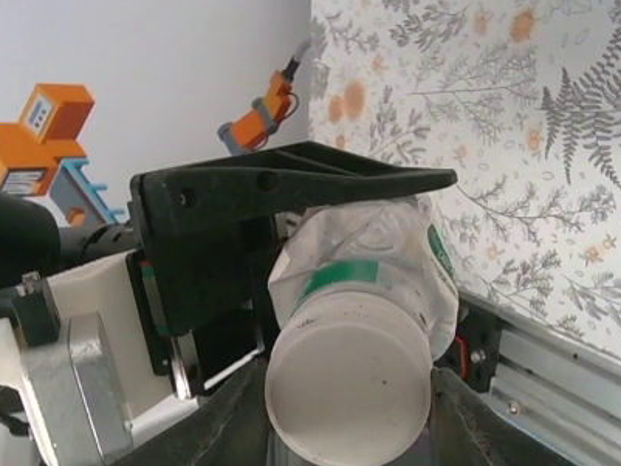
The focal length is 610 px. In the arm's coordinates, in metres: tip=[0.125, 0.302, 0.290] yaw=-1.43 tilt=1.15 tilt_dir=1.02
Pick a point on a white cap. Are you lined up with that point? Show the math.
White cap: pixel (346, 400)
Where the gripper would land if it went straight down: (352, 380)
Offset right in the image ~ 0.006 m
Offset up in the image ~ -0.002 m
Image right, in the arm's axes = (cos(yaw), sin(yaw)) = (cos(-1.43), sin(-1.43)) = (0.140, -0.990)
Image up, in the arm's axes = (-sin(yaw), cos(yaw)) = (0.990, 0.140)
Move = offset right * image right + offset up * image up = 0.006 * (0.140, -0.990) + (-0.002) * (0.990, 0.140) = (-0.001, -0.006) m
Target = tip + move = (0.125, 0.302) + (-0.001, -0.006) = (0.124, 0.296) m
Distance to move = sqrt((-0.001)**2 + (-0.006)**2) = 0.006 m
Lined up (within 0.02 m)? 0.006 < 0.02, so yes
